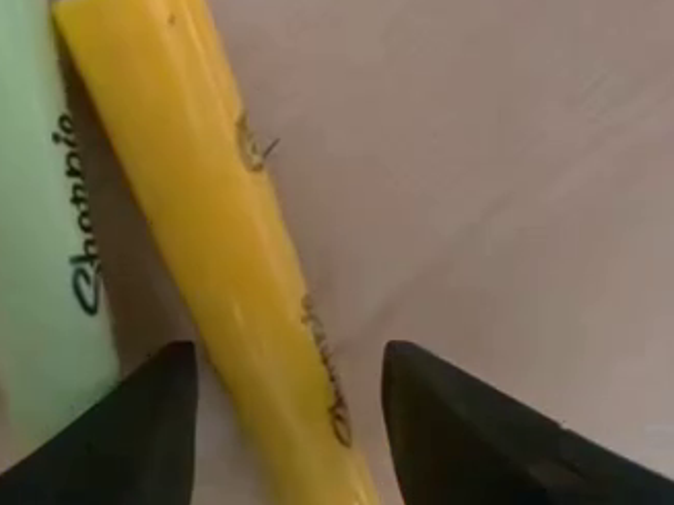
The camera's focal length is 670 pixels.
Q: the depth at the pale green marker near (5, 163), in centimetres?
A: 7.2
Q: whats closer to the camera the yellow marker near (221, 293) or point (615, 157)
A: yellow marker near (221, 293)
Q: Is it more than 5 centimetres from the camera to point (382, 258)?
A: Yes.
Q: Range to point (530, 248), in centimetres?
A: 12.4
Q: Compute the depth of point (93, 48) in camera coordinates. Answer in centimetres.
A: 7.6
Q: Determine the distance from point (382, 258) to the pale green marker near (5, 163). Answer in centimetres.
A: 6.1
